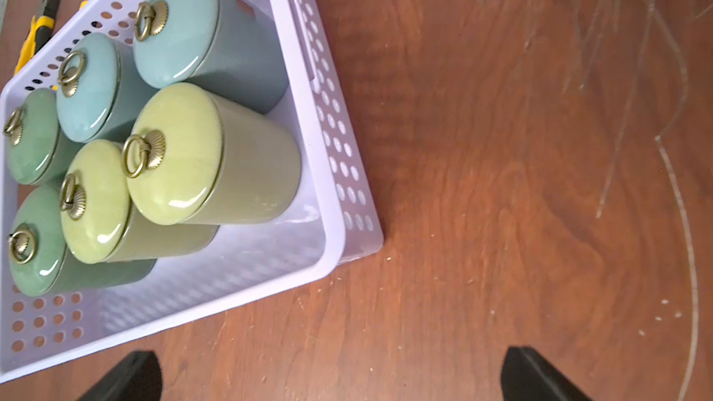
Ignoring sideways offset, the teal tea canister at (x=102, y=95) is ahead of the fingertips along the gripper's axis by 19.1 cm.
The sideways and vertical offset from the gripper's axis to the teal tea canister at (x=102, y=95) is 16.5 cm to the left and 0.7 cm up.
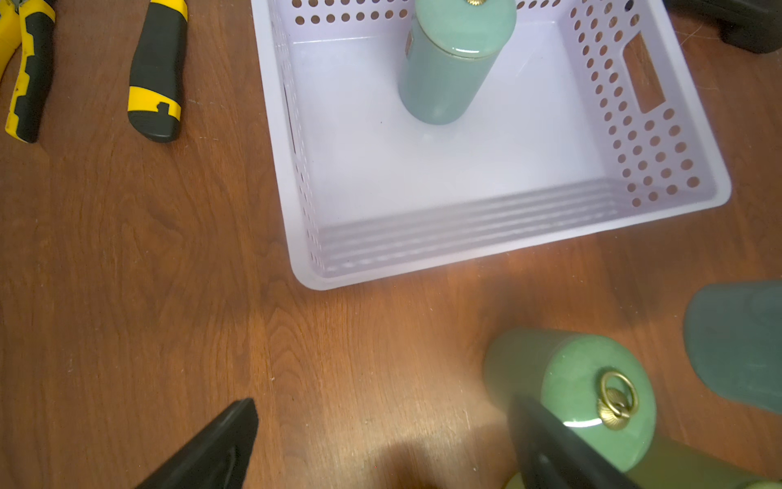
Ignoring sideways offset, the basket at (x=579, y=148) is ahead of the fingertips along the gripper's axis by 24.9 cm.
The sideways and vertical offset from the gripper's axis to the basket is 21.1 cm to the right and 4.5 cm up.
